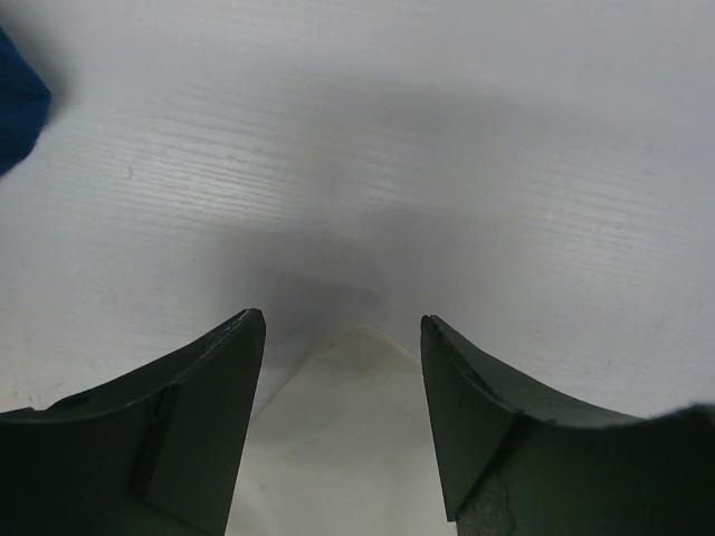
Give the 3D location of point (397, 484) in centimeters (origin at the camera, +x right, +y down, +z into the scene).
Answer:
(1.8, 8.9, 18.4)

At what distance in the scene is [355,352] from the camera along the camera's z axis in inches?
6.69

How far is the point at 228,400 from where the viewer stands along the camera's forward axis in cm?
11.2

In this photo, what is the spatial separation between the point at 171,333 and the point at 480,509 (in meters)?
0.125

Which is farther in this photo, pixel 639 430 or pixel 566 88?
pixel 566 88

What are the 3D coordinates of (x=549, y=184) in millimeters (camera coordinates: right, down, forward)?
(72, -33, 163)

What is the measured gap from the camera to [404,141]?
0.509 feet

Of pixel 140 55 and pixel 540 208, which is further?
pixel 540 208

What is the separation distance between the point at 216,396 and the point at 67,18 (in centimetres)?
12.9

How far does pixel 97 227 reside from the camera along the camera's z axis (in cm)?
15.1

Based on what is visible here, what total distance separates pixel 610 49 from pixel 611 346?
11.4 centimetres

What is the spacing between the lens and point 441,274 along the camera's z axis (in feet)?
0.547

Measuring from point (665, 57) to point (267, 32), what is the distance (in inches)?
5.59

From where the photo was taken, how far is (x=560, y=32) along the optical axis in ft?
0.499

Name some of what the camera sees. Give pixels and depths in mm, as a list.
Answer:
- white shirt (346,447): 178 mm

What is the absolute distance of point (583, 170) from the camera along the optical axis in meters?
0.163

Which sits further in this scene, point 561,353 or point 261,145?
point 561,353

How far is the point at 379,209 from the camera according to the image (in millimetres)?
159
